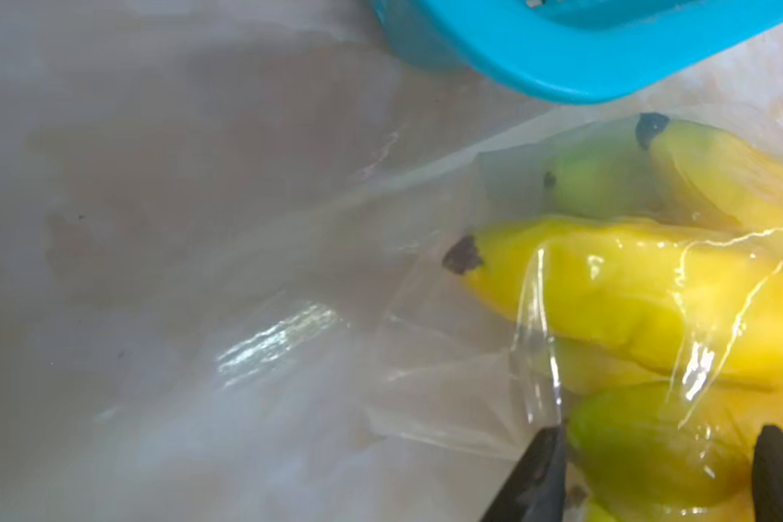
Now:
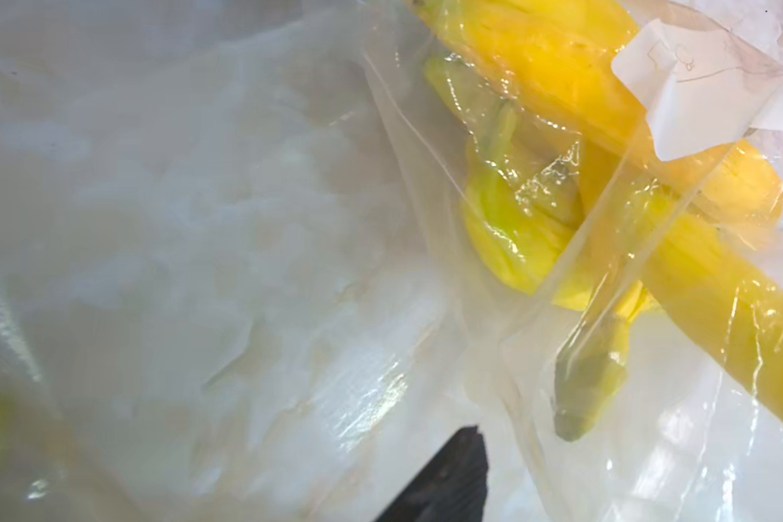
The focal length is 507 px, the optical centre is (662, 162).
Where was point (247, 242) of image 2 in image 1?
[369, 516]
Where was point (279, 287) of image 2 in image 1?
out of view
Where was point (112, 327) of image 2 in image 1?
out of view
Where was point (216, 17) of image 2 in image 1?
[381, 132]
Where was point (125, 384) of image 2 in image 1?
out of view
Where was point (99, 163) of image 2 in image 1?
[186, 386]
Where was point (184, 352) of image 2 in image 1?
out of view
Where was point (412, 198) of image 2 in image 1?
hidden
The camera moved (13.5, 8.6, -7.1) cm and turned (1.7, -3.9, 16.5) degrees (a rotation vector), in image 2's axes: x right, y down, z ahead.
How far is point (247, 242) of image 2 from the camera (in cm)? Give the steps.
Same point in image 1: (369, 516)
Lens distortion: small, but non-square pixels can throw off triangulation
Estimated depth ~ 21.7 cm
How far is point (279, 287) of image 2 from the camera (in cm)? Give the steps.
Same point in image 1: out of view, so can't triangulate
Estimated depth ~ 21.7 cm
